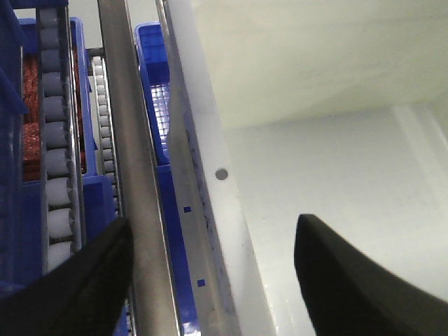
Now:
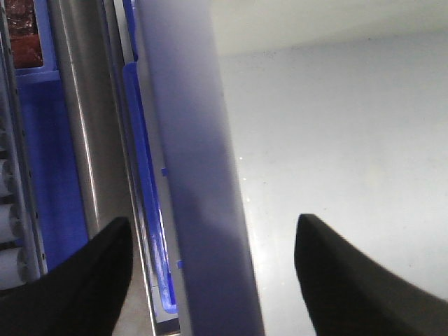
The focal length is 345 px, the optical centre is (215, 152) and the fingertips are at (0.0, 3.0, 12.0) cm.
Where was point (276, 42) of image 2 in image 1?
[260, 117]
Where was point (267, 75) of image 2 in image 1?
[257, 142]
